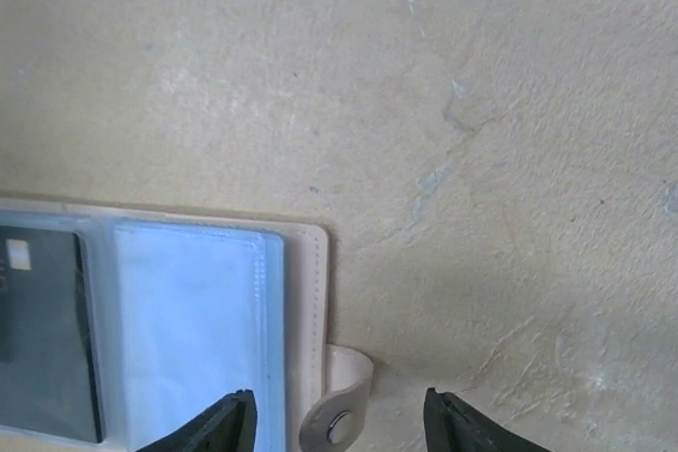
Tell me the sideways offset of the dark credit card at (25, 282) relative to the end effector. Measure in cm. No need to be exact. left by 12
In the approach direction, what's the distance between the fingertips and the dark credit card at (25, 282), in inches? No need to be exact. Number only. 2
